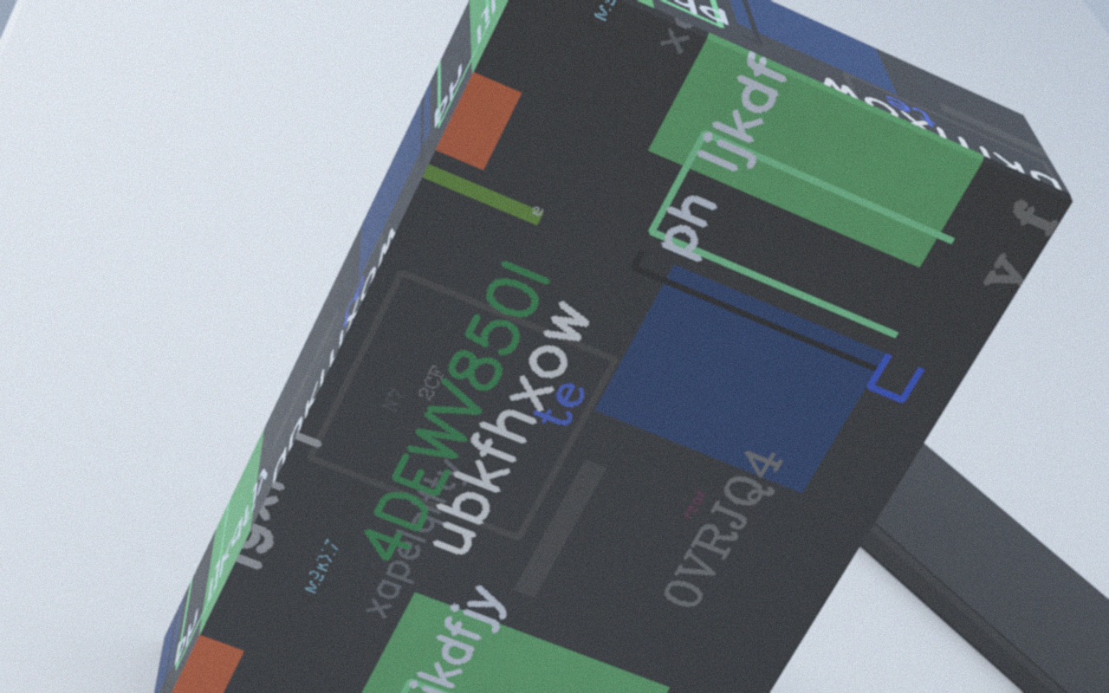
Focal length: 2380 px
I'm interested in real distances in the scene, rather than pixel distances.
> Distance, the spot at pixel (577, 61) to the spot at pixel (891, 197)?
Around 5.7 cm, point to point.
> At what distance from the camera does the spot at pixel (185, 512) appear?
Roughly 51.3 cm from the viewpoint.
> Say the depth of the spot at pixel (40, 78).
Close to 67.0 cm.
